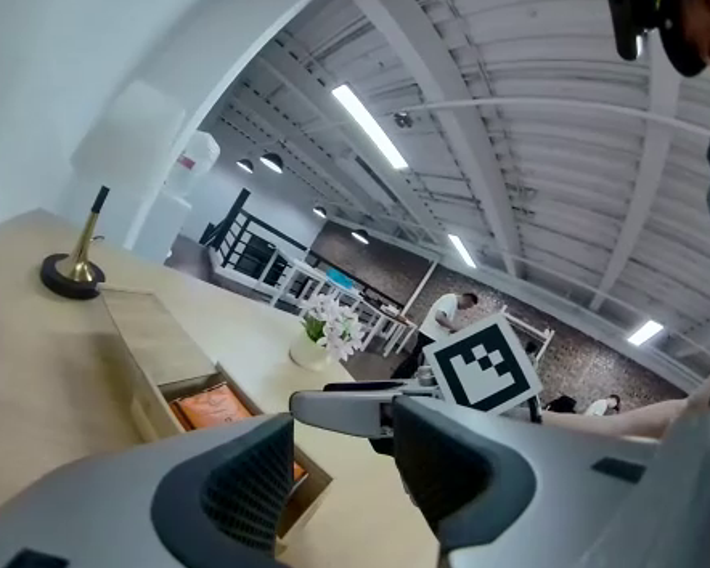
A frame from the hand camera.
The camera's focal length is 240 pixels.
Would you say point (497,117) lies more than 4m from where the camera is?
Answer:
No.
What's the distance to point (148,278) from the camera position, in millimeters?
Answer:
498mm.
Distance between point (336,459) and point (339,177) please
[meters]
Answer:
4.944m.
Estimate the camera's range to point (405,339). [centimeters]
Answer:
444.2cm.
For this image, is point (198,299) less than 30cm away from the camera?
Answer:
No.
